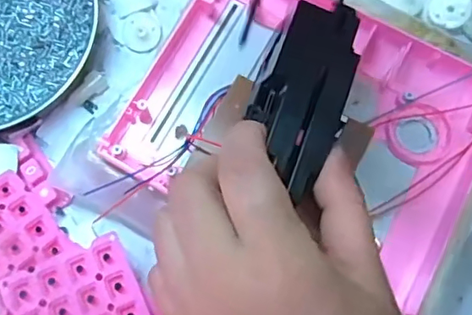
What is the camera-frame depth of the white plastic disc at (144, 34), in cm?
31.4
